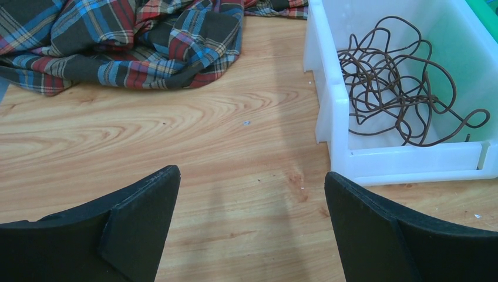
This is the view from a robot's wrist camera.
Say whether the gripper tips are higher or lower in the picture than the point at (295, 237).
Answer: higher
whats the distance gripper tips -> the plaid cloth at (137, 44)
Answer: 0.25 m
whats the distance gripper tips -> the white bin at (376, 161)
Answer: 0.09 m
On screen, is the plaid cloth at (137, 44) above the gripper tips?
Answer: yes
